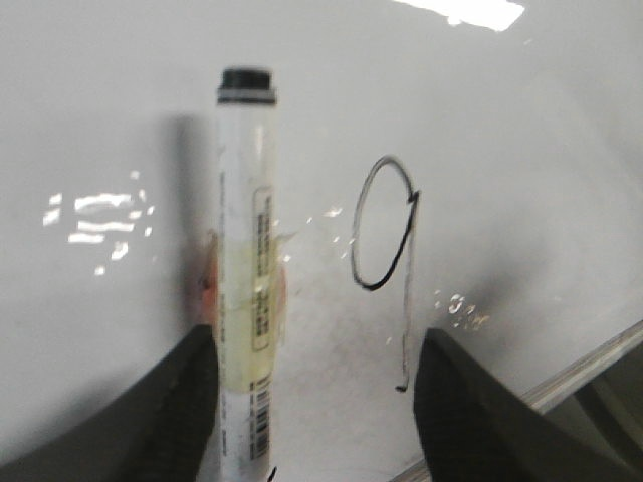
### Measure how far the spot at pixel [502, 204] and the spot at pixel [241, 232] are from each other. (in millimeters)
Around 183 millimeters.

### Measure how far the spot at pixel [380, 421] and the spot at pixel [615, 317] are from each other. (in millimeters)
Around 305 millimeters.

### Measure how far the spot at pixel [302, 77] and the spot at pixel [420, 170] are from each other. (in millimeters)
Around 75 millimeters.

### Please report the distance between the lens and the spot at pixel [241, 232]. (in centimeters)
13.0 centimeters from the camera.

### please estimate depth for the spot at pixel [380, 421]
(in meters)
Depth: 0.219 meters.

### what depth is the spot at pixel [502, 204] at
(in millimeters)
Somewhere near 269 millimeters.

